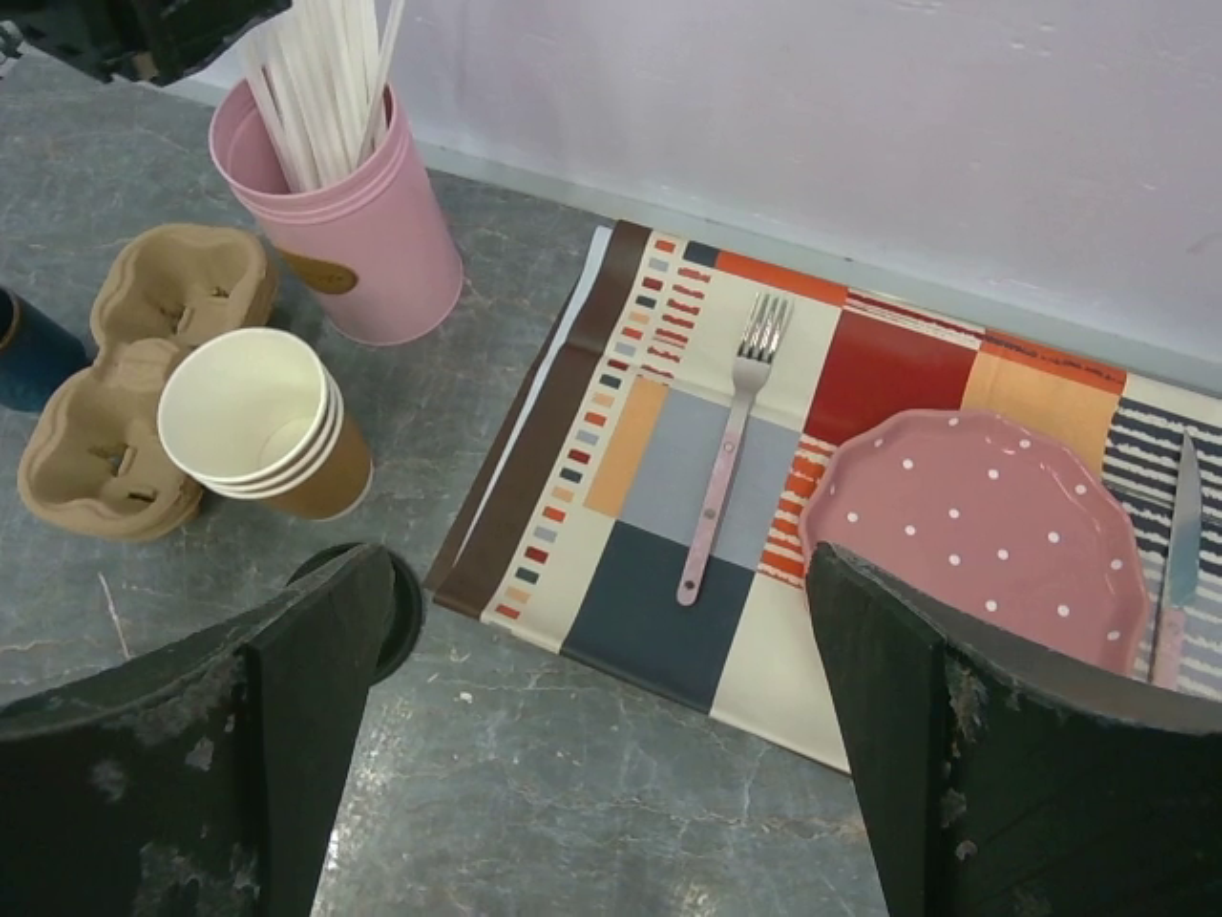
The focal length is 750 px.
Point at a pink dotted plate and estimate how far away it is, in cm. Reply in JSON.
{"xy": [961, 501], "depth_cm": 45.7}
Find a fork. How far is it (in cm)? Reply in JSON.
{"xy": [770, 316], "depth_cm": 51.4}
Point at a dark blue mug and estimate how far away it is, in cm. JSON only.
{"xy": [41, 354], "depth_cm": 47.6}
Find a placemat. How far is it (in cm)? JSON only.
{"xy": [569, 535], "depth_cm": 47.0}
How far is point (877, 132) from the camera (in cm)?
45.5
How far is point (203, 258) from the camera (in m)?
0.505
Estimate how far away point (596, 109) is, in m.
0.521
